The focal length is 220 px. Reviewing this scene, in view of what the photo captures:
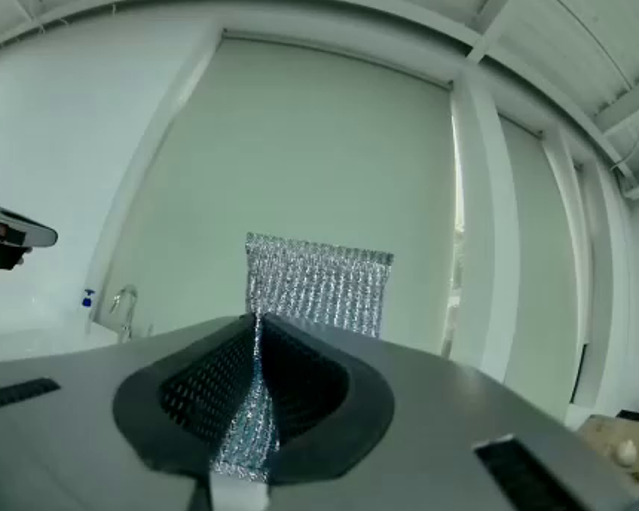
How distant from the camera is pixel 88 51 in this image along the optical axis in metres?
0.50

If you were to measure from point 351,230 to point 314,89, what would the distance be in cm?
78.0

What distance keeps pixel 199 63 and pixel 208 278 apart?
3.761 ft

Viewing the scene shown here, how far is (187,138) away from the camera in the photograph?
819 millimetres

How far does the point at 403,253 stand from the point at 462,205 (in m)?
0.46

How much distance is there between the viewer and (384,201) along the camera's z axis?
3.411 feet

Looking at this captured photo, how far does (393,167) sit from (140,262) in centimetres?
124.3

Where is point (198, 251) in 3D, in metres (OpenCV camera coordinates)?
(-0.476, -0.001, 0.811)

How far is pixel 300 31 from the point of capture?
3.091 ft

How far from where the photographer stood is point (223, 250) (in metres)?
0.84

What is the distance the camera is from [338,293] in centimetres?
13.0

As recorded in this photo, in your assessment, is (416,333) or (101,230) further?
(416,333)

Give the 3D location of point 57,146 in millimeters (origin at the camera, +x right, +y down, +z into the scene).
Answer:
(-1168, -442, 494)

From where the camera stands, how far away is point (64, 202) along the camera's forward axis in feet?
1.71

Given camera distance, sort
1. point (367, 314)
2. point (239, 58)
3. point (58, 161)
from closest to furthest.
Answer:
point (367, 314), point (58, 161), point (239, 58)

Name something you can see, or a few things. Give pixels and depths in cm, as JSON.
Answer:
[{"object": "silvery scrubber", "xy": [317, 278], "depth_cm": 12.8}]

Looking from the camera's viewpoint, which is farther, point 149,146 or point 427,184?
point 427,184

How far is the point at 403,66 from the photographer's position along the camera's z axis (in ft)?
3.79
